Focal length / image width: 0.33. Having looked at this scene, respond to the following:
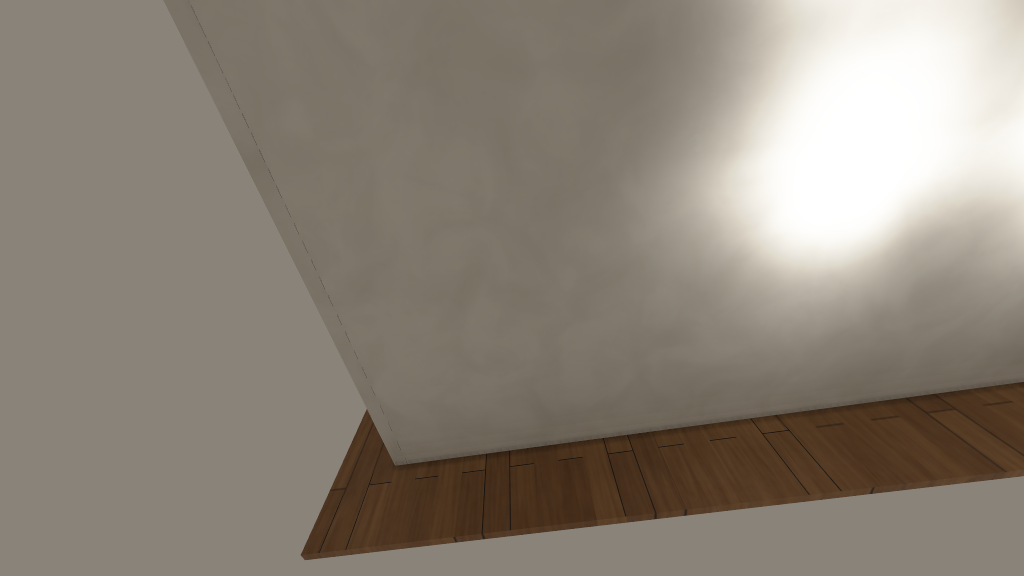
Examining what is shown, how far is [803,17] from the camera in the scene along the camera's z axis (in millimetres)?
1195

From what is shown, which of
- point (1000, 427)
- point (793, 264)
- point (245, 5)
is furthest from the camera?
point (1000, 427)

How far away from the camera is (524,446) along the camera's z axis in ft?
7.002

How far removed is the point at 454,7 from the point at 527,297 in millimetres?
1110

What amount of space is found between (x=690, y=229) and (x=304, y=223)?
1.620 m

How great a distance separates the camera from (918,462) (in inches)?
66.71

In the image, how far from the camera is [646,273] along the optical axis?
63.83 inches

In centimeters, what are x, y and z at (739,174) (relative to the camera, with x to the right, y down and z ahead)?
(90.3, -45.0, 142.7)

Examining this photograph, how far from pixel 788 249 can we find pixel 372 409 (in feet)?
7.178

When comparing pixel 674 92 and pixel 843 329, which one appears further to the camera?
pixel 843 329

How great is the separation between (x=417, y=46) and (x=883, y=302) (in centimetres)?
232.0

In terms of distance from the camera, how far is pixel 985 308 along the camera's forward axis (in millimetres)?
1734

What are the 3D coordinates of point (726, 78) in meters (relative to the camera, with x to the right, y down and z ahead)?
(0.759, -0.742, 1.273)

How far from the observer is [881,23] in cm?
120.6

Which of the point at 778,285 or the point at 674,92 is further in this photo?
the point at 778,285

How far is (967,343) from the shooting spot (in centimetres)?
183.0

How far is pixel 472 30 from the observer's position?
1198 mm

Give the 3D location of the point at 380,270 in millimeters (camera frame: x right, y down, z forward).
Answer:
(-583, -78, 1595)

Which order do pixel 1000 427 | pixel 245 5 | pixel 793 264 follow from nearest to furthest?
pixel 245 5 < pixel 793 264 < pixel 1000 427

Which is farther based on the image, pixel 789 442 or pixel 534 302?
pixel 789 442

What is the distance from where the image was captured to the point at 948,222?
1531 millimetres

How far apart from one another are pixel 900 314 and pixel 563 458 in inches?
71.76

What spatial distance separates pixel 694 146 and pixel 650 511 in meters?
1.641
